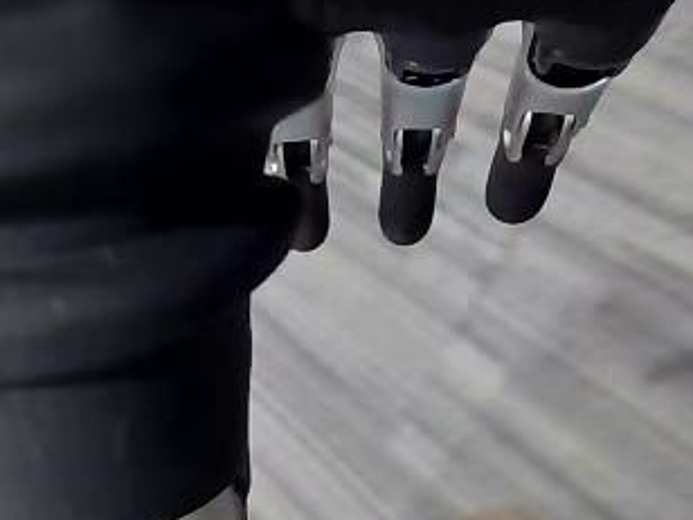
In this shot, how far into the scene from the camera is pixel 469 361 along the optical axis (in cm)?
67.8

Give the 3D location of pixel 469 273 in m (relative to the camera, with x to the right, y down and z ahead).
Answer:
(0.121, 0.015, 0.690)

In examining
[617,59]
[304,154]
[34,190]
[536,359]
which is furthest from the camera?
[536,359]

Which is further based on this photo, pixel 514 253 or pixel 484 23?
pixel 514 253

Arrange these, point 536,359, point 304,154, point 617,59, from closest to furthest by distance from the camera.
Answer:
point 617,59 < point 304,154 < point 536,359

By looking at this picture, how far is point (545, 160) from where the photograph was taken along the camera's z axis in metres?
0.179

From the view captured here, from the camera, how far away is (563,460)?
614 mm

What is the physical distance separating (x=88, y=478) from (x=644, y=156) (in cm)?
63.6

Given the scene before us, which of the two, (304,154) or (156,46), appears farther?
(304,154)

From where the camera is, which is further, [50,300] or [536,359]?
[536,359]

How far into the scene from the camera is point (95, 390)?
54 mm

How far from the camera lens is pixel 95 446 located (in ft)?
0.180

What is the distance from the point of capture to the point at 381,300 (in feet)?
2.438

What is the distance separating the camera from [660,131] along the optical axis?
0.617 metres

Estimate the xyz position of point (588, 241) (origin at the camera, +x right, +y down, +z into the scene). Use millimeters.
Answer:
(215, -13, 633)

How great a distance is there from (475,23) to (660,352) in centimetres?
57.3

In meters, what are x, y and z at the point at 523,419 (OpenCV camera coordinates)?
(0.168, 0.152, 0.640)

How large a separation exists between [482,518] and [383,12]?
0.651m

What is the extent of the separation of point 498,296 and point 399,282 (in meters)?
0.110

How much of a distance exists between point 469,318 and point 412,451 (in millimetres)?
151

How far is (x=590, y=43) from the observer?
124 millimetres

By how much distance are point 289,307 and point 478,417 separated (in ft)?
0.872

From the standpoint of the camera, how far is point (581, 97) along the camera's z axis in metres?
0.154
